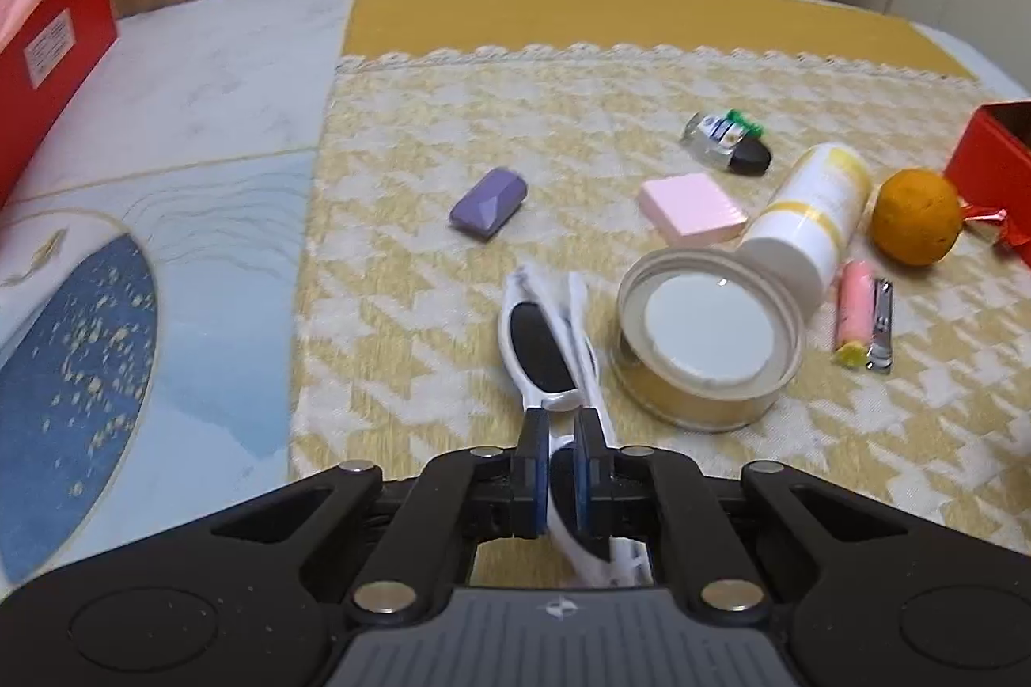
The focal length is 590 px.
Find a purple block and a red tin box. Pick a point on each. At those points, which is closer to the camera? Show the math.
Purple block: pixel (488, 202), depth ≈ 27.2 cm
Red tin box: pixel (1017, 196), depth ≈ 30.8 cm
Comparison: 27.2 < 30.8
Answer: purple block
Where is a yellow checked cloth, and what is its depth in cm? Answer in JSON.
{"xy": [486, 134], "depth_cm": 33.4}
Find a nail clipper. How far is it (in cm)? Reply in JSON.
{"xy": [882, 326], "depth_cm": 25.3}
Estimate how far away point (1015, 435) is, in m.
0.22
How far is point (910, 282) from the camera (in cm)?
28.6
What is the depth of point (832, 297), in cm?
26.9
